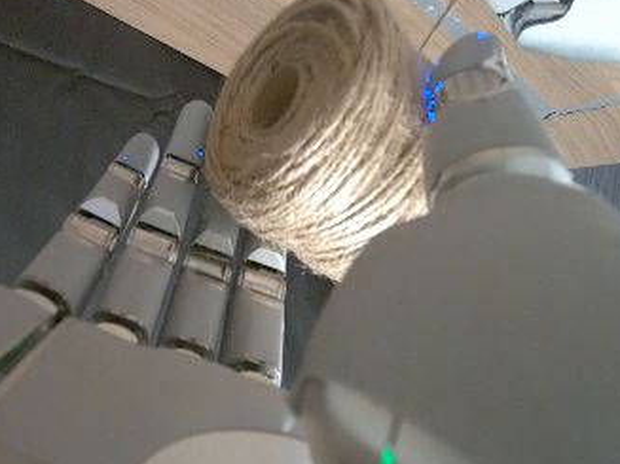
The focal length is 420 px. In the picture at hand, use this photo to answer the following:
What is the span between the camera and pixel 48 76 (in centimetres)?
40.8

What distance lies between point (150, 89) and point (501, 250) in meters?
0.512

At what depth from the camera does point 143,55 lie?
1.607 ft

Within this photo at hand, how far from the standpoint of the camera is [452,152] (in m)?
0.088

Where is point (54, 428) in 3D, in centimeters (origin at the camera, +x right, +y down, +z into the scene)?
(-3.6, 2.6, 5.2)

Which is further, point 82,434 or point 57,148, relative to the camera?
point 57,148

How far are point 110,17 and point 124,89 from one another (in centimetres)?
7.8

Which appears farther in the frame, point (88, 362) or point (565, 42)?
point (565, 42)

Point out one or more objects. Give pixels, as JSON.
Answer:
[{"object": "taut length", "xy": [454, 4]}]

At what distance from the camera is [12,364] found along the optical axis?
58 mm

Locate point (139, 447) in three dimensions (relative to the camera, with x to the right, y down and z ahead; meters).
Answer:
(-0.024, 0.028, 0.054)

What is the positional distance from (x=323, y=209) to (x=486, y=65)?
0.044m

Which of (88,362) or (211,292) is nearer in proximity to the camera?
(88,362)

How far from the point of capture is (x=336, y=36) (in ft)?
0.340

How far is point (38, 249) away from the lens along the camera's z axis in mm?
394

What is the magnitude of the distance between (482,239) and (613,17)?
20.3cm

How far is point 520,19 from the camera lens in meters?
0.225

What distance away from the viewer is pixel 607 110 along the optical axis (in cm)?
62.6
